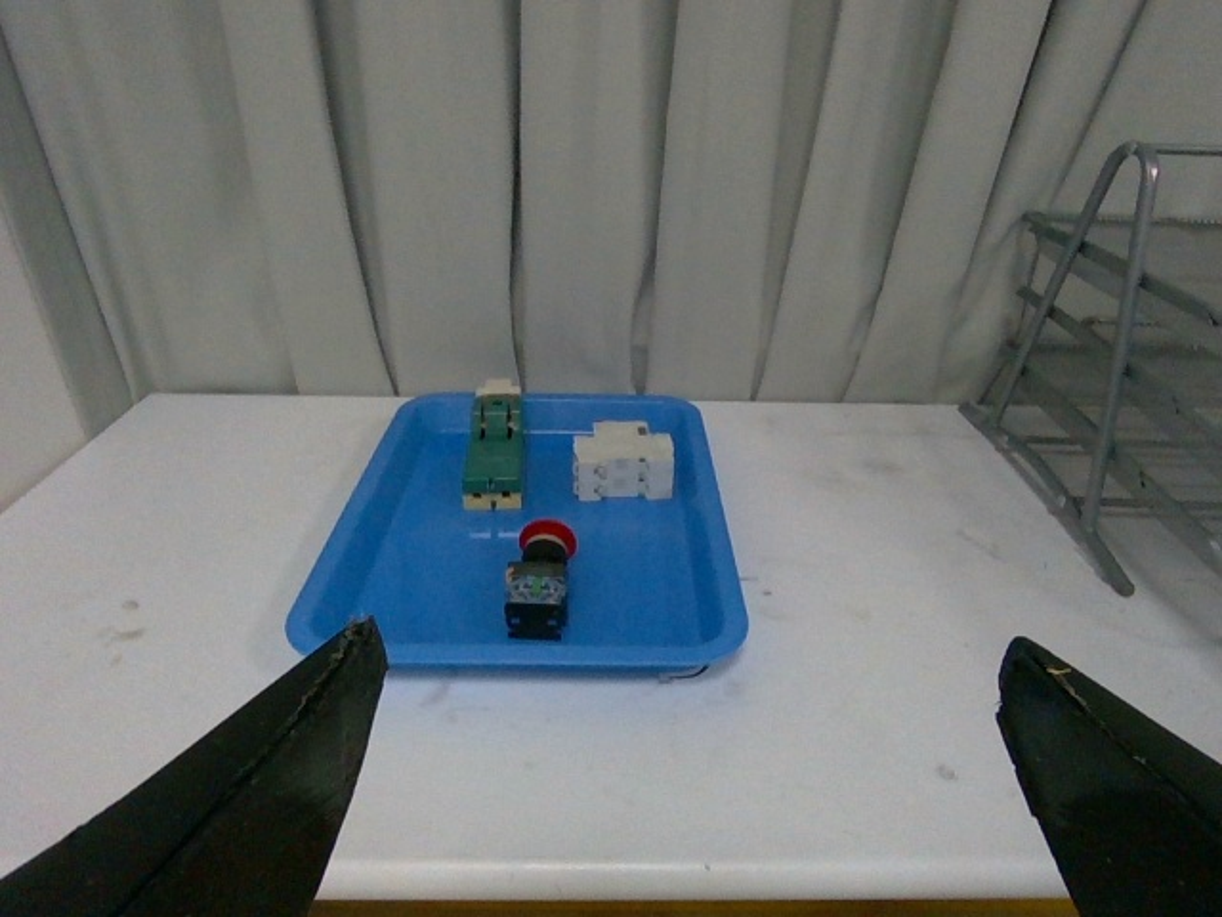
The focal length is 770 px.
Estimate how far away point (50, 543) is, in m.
0.54
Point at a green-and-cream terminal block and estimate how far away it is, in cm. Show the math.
Location: (493, 449)
Endpoints: (468, 445), (524, 445)
Size in the image = 524 - 468 = 56 px
Real size: about 4.4 cm
Distance = focal length * real size / size in the image = 770 * 4.4 / 56 = 60.5 cm
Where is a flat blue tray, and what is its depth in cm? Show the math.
Location: (403, 575)
Endpoints: (336, 524), (729, 537)
Size in the image = sqrt((729 - 336)^2 + (537 - 524)^2) = 393 px
Real size: about 26.6 cm
Distance = focal length * real size / size in the image = 770 * 26.6 / 393 = 52.1 cm
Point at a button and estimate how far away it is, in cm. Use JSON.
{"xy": [539, 583], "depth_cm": 46.6}
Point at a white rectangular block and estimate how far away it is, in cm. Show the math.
Location: (625, 465)
Endpoints: (573, 461), (674, 461)
Size in the image = 674 - 573 = 101 px
Real size: about 7.7 cm
Distance = focal length * real size / size in the image = 770 * 7.7 / 101 = 58.7 cm
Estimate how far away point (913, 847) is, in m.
0.35
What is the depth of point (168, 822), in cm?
6.5
